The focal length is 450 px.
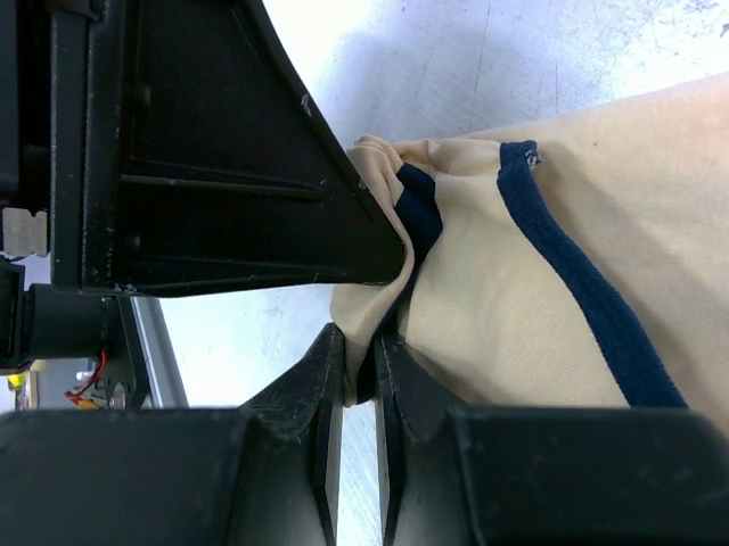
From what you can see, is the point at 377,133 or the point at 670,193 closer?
the point at 670,193

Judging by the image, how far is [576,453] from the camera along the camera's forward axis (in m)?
0.03

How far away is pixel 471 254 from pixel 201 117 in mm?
75

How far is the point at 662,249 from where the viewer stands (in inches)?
3.53

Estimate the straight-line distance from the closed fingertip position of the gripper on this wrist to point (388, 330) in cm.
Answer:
1.6

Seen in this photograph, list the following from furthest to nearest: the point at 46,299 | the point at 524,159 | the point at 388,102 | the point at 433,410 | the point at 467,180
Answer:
the point at 46,299 > the point at 388,102 > the point at 467,180 > the point at 524,159 > the point at 433,410

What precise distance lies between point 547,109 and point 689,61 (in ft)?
0.10

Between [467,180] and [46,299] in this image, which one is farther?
[46,299]

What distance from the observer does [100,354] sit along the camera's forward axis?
383 millimetres

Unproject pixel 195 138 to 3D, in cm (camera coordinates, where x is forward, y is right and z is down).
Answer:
(9.4, -3.5, -2.8)

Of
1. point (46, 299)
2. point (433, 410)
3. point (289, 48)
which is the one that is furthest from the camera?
point (46, 299)

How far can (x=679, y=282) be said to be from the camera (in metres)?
0.09

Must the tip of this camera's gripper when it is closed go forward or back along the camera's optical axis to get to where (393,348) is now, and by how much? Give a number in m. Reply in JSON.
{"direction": "back", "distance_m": 0.033}

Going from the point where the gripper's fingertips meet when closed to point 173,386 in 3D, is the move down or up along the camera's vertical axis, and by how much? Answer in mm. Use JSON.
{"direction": "down", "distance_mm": 58}

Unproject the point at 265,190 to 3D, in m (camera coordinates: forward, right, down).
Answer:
(0.105, -0.022, -0.019)

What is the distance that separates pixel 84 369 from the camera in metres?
0.43

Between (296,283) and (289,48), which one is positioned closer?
(296,283)

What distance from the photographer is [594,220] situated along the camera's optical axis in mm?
100

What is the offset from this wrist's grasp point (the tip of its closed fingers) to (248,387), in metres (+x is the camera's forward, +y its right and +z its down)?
(0.071, -0.053, 0.038)

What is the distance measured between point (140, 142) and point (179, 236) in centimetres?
2.1

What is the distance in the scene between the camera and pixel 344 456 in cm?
16.5

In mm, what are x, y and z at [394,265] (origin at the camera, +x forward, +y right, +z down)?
(133, 10, -2)

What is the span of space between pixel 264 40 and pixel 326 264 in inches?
2.20

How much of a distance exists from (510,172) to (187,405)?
0.25 meters

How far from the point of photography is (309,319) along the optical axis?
188 mm

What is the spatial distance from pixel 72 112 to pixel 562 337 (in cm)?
10.8

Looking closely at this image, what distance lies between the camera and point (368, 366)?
0.14 meters
